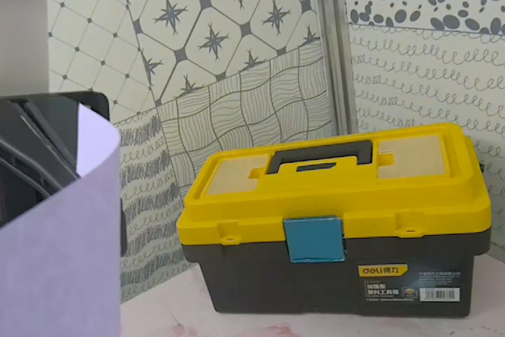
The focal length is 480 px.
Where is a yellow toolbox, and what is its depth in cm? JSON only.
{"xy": [347, 224], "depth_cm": 54.6}
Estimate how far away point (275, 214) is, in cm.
58.3
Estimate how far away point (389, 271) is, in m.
0.572
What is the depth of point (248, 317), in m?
0.693
